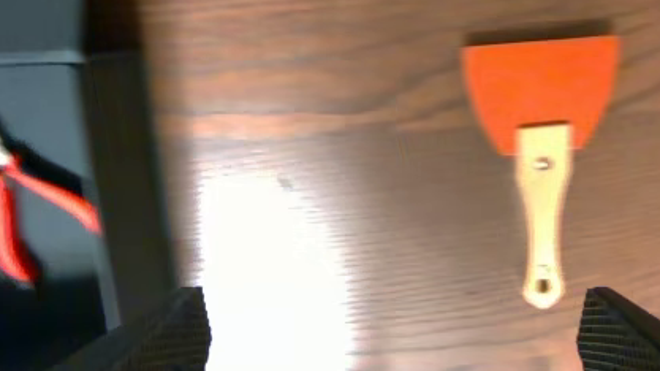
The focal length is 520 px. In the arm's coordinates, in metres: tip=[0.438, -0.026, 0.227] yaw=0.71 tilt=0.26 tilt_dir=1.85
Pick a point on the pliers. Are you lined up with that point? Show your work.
Pliers: pixel (0, 160)
Where the gripper would land: (351, 123)
Error right in the picture ≈ -0.210 m
Error up in the picture ≈ -0.020 m
Picture right, in the arm's axes = (cos(yaw), sin(yaw)) = (cos(0.71), sin(0.71)) = (0.758, 0.652)
Picture up, in the arm's axes = (-sin(yaw), cos(yaw)) = (-0.652, 0.758)
Move = error right × picture right + error up × picture up = -0.210 × (0.758, 0.652) + (-0.020) × (-0.652, 0.758) = (-0.146, -0.152) m
Target = tip + move = (0.438, -0.026) + (-0.146, -0.152) = (0.292, -0.178) m
Length of the move = √((-0.146)² + (-0.152)²) = 0.211 m
Lined up (within 0.02 m)? 0.211 ≥ 0.02, so no
